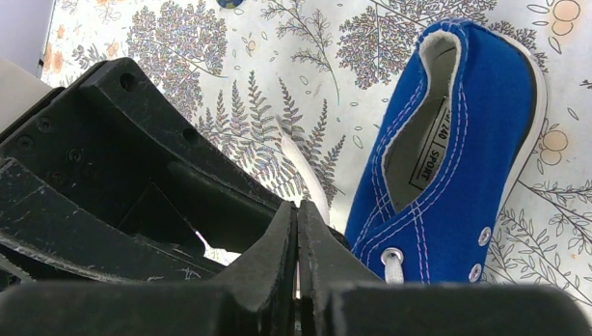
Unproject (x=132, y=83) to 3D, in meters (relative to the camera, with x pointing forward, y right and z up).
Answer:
(0.166, -0.065, 0.034)

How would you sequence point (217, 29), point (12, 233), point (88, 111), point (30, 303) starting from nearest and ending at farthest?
point (30, 303) < point (12, 233) < point (88, 111) < point (217, 29)

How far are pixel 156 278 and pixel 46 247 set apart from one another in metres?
0.034

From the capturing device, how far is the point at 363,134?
25.7 cm

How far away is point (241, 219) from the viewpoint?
17.7 cm

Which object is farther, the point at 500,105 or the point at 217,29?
the point at 217,29

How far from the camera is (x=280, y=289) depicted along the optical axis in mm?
75

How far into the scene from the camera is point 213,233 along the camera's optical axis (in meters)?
0.195

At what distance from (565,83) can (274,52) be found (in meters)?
0.184

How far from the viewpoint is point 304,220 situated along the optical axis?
12.2cm

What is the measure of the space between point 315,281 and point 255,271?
1.3 cm

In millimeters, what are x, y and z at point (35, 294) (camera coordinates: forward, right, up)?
(34, -21, -10)

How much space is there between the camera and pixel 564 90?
0.189 m

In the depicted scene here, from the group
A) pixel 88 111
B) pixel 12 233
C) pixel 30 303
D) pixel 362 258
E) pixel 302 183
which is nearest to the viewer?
pixel 30 303

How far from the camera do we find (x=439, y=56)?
0.484 feet

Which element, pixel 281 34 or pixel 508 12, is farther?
pixel 281 34

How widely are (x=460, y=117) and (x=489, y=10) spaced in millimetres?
89

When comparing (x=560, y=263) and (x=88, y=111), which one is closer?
(x=88, y=111)

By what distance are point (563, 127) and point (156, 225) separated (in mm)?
190

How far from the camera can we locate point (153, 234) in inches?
7.14

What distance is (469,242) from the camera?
172mm

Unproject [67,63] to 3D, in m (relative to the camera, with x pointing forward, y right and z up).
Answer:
(0.516, -0.286, 0.130)

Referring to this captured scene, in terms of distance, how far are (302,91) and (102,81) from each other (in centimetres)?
15.2
